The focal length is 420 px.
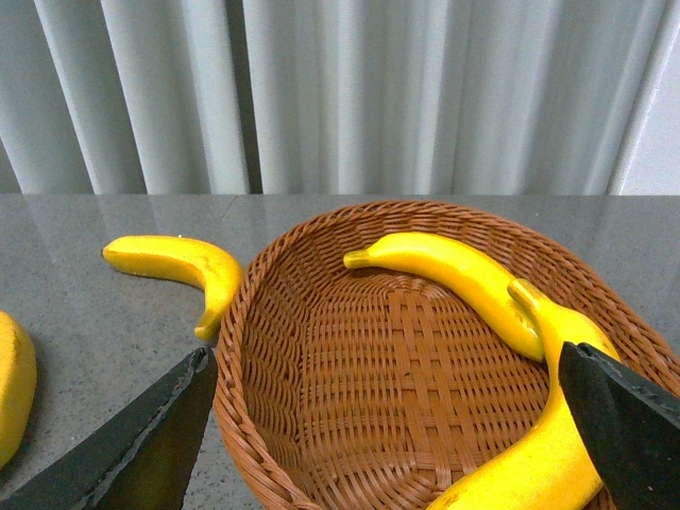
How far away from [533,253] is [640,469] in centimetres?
30.0

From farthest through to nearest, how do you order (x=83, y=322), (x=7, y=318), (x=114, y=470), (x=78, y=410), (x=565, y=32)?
1. (x=565, y=32)
2. (x=83, y=322)
3. (x=7, y=318)
4. (x=78, y=410)
5. (x=114, y=470)

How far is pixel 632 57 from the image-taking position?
0.550 m

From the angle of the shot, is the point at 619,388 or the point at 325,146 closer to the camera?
the point at 619,388

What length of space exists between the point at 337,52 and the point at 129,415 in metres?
0.555

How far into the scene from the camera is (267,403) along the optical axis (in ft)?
0.813

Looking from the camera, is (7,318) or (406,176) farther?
(406,176)

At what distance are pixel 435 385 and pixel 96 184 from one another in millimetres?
594

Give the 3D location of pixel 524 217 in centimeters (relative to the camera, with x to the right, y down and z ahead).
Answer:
(24.7, -5.8, 56.6)

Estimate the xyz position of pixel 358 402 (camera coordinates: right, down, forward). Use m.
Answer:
(0.012, 0.093, 0.278)

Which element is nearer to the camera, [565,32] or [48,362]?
[48,362]

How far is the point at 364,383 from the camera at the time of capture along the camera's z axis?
0.292 meters

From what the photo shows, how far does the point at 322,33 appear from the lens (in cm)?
55.4

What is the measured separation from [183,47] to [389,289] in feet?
1.482

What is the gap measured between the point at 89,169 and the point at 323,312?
48.9 centimetres

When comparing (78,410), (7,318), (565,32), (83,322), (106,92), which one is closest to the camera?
(78,410)

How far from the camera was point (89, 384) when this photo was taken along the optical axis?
1.007 feet

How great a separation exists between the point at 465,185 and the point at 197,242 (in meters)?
0.427

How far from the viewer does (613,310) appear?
0.891 feet

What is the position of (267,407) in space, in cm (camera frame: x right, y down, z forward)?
(-4.2, 8.6, 24.5)

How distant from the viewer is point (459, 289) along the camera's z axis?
35.7 centimetres

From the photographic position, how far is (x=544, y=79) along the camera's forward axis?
0.559 m

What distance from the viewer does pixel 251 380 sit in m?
0.244
